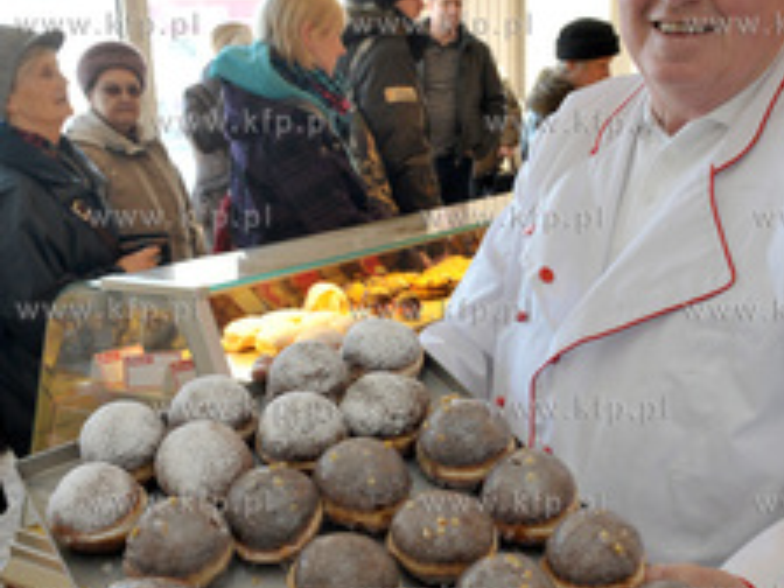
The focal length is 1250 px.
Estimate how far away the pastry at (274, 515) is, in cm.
103.7
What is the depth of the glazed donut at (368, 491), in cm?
106.9
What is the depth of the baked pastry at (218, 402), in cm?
116.1
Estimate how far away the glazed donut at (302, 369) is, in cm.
120.8
